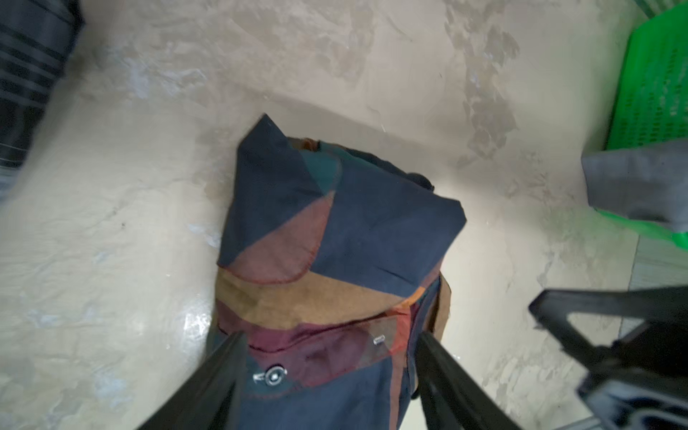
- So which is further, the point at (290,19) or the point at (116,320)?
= point at (290,19)
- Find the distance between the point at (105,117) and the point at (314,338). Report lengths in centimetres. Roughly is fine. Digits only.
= 20
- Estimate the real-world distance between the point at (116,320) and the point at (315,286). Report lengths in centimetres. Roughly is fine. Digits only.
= 15
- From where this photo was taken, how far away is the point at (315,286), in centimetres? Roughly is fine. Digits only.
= 16
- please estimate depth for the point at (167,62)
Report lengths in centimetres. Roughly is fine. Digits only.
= 17
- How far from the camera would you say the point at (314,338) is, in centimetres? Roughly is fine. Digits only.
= 17
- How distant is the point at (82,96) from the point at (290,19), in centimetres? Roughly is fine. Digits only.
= 16
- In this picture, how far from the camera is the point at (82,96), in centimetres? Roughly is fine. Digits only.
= 15
